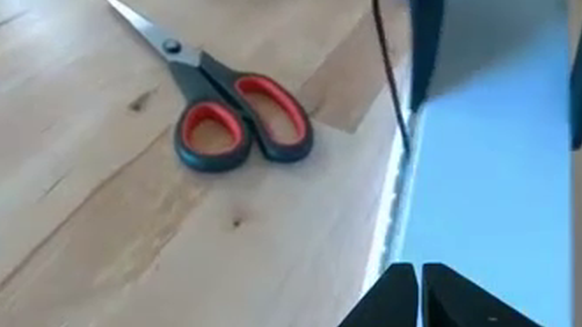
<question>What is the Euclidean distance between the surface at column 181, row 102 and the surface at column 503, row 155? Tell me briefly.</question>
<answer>It's about 0.213 m.</answer>
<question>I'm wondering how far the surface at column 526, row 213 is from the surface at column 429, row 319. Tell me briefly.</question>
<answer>About 0.081 m, straight-line.</answer>
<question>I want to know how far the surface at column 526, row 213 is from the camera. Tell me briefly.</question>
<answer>The depth is 0.154 m.</answer>
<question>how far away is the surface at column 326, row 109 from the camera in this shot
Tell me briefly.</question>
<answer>Close to 0.342 m.</answer>
